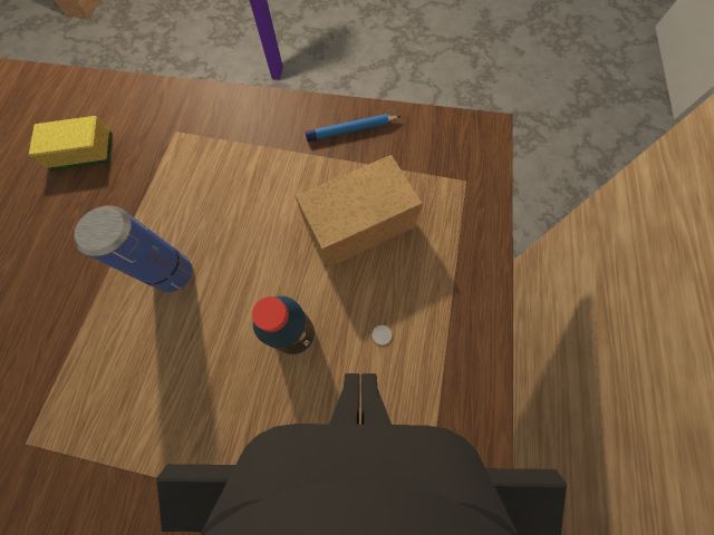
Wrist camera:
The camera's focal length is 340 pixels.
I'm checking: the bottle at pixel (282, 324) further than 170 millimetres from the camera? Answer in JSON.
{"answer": true}
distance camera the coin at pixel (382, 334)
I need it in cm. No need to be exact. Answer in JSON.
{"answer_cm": 41}
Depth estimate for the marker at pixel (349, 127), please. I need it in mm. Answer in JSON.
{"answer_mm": 505}
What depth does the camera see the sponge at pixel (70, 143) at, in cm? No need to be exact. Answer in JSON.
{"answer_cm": 47}
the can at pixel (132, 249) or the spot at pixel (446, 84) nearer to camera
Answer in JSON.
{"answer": "can at pixel (132, 249)"}
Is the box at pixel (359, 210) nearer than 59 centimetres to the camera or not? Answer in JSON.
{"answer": true}
